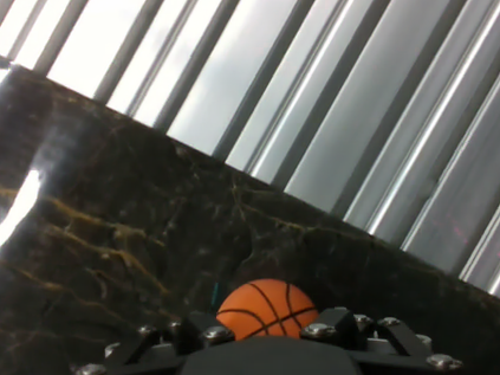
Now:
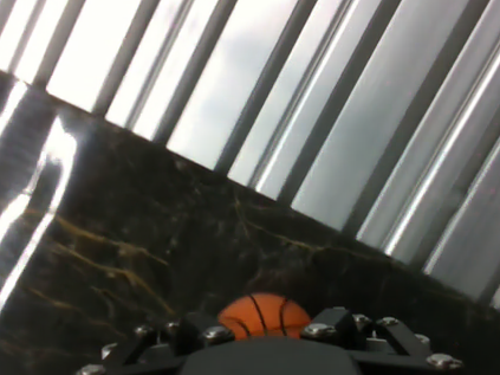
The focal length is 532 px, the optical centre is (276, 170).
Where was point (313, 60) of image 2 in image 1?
[307, 59]
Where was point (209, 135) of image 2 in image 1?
[208, 125]
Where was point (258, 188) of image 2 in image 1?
[253, 174]
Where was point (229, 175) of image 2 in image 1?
[227, 161]
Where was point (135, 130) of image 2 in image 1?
[136, 118]
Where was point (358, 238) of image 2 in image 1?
[345, 219]
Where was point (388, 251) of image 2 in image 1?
[371, 231]
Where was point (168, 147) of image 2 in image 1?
[168, 134]
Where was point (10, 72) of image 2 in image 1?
[10, 59]
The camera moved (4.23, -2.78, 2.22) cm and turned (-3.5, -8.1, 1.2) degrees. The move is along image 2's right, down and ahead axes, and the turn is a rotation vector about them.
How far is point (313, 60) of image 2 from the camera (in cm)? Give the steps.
Match in image 1: (307, 59)
Lens distortion: small
Without the rotation = (307, 59) rotated by (3.5, 8.1, -1.2) degrees = (382, 21)
Shift in x = 382 - 313 = 69 px
Pixels from centre = 382 - 276 = 106 px
Depth = (focal length * move right - pixels from centre * move ahead) / shift = (532 * 4.23 - 106 * 2.22) / 69 = (2250.36 - 235.32) / 69 = 2015.04 / 69 = 29.2 cm
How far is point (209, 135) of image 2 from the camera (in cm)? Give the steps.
Match in image 1: (208, 125)
Lens distortion: small
Without the rotation = (208, 125) rotated by (3.5, 8.1, -1.2) degrees = (282, 93)
Shift in x = 282 - 209 = 73 px
Pixels from centre = 282 - 276 = 6 px
Depth = (focal length * move right - pixels from centre * move ahead) / shift = (532 * 4.23 - 6 * 2.22) / 73 = (2250.36 - 13.32) / 73 = 2237.04 / 73 = 30.6 cm
